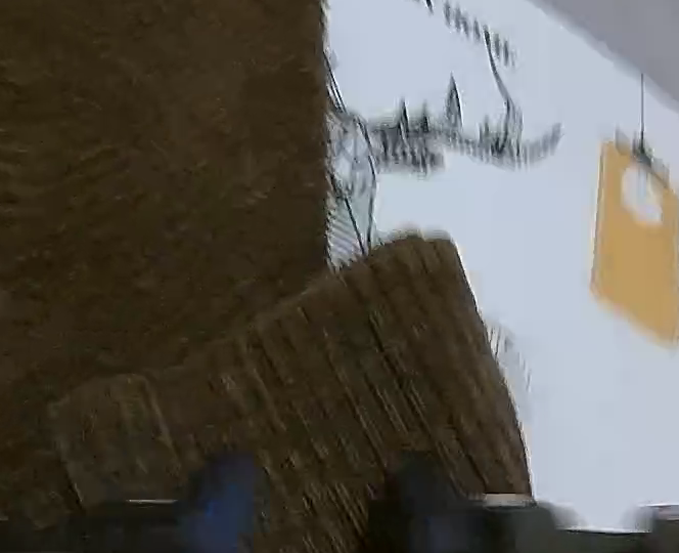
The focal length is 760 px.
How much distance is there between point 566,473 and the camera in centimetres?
25.9

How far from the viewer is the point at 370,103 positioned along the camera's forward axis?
29.9 cm

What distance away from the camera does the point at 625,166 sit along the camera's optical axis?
37.0 centimetres

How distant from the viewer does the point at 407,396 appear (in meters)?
0.150

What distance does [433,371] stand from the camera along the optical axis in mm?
153

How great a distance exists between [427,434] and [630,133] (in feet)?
0.979

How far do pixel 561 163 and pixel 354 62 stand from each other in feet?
0.359

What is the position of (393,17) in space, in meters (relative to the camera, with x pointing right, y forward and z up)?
(0.025, 0.335, 0.118)

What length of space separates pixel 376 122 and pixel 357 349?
16.1cm

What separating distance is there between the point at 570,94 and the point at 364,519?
297mm

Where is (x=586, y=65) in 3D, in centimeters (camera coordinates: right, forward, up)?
(13.8, 40.0, 11.8)

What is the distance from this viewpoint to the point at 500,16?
1.246 ft

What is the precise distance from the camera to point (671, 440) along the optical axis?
0.965 feet

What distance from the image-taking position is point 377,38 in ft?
1.057

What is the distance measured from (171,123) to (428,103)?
0.140 m

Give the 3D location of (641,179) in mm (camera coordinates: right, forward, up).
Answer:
(156, 372, 50)

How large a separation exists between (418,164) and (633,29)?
0.257 metres

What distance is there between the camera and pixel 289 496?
140 millimetres
